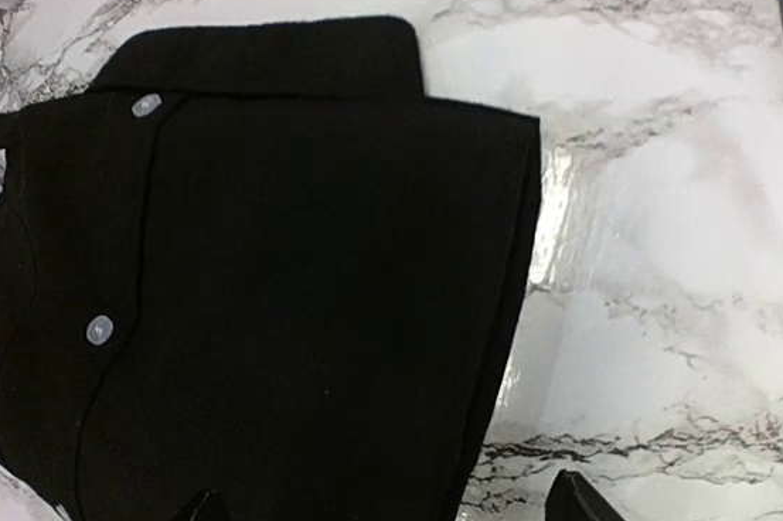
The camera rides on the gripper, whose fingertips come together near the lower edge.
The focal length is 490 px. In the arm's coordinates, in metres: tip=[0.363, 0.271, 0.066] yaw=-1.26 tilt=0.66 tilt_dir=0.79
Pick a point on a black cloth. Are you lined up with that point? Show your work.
Black cloth: at (300, 238)
Where the gripper would land if lowered vertically: (422, 466)
Gap right in the image ≈ -0.038 m
Gap up in the image ≈ 0.069 m
Image right, in the arm's axes = (cos(yaw), sin(yaw)) = (cos(-1.26), sin(-1.26)) = (0.306, -0.952)
Image up, in the arm's axes = (-sin(yaw), cos(yaw)) = (0.952, 0.306)
Move = gap right · image right + gap up · image up = -0.038 · (0.306, -0.952) + 0.069 · (0.952, 0.306) = (0.054, 0.057) m
Target = tip + move = (0.363, 0.271) + (0.054, 0.057) = (0.417, 0.328) m
Length of the move = √(0.054² + 0.057²) = 0.079 m
Lined up (within 0.02 m)? 0.079 ≥ 0.02, so no
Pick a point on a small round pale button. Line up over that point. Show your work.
Small round pale button: at (99, 330)
Where the gripper would land if lowered vertically: (422, 466)
Gap right in the image ≈ -0.125 m
Gap up in the image ≈ 0.038 m
Image right, in the arm's axes = (cos(yaw), sin(yaw)) = (cos(-1.26), sin(-1.26)) = (0.306, -0.952)
Image up, in the arm's axes = (-sin(yaw), cos(yaw)) = (0.952, 0.306)
Move = gap right · image right + gap up · image up = -0.125 · (0.306, -0.952) + 0.038 · (0.952, 0.306) = (-0.002, 0.131) m
Target = tip + move = (0.363, 0.271) + (-0.002, 0.131) = (0.361, 0.402) m
Length of the move = √((-0.002)² + 0.131²) = 0.131 m
Lined up before moving (within 0.02 m)? 0.131 ≥ 0.02, so no
